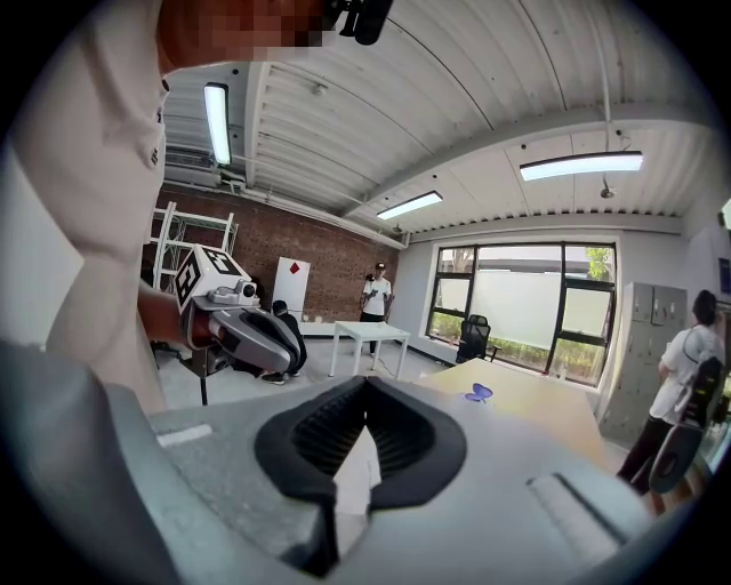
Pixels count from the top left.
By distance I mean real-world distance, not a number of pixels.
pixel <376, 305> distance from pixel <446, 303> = 2.00 m
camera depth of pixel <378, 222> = 4.21 m
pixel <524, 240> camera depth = 2.52 m
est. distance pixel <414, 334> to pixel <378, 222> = 3.01 m
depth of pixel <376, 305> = 3.10 m
